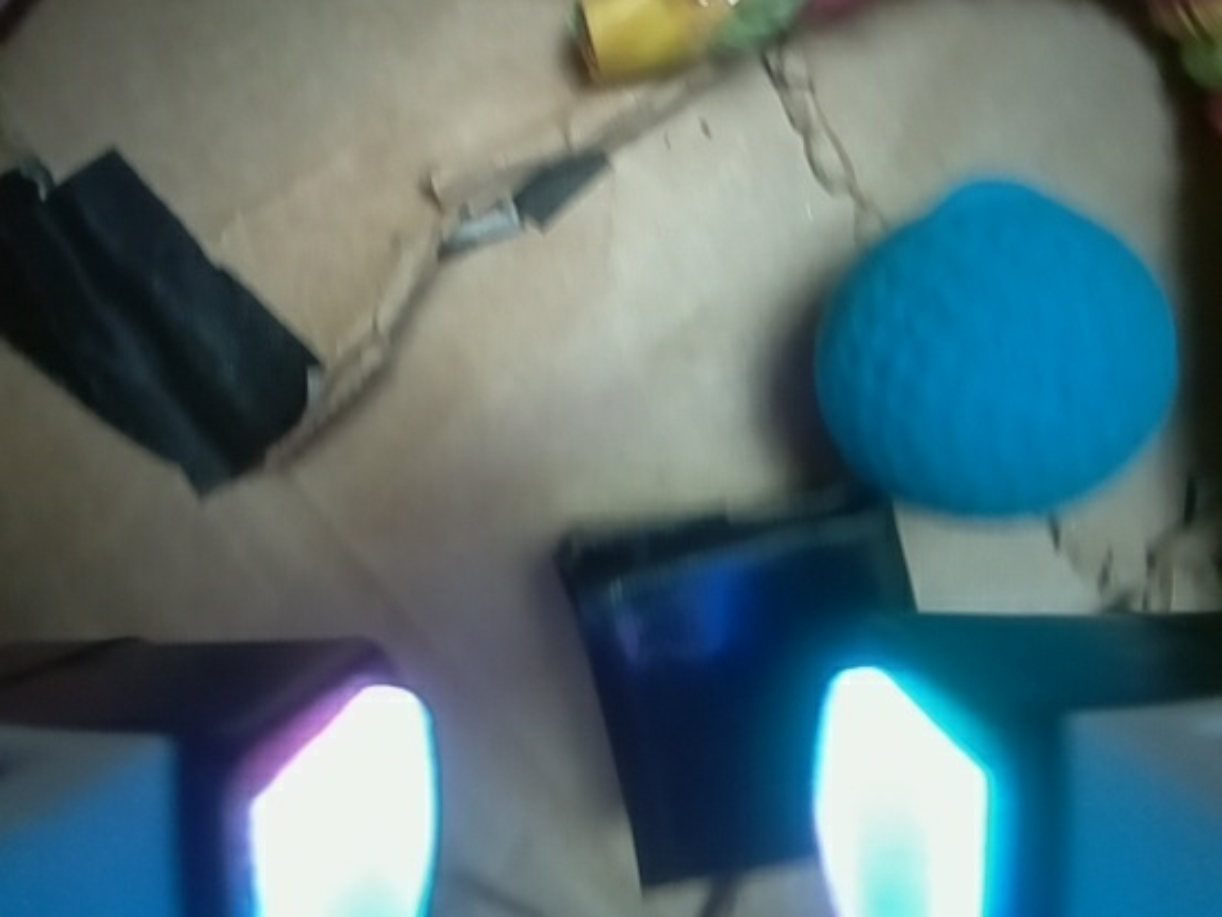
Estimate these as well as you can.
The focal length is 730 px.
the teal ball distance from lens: 0.075 m
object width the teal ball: 0.040 m
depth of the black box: 0.088 m
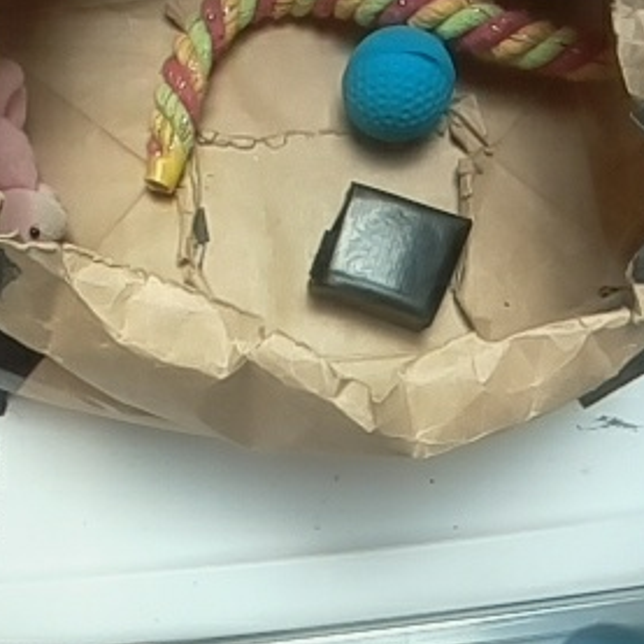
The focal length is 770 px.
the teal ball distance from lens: 0.269 m
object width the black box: 0.047 m
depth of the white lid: 0.289 m
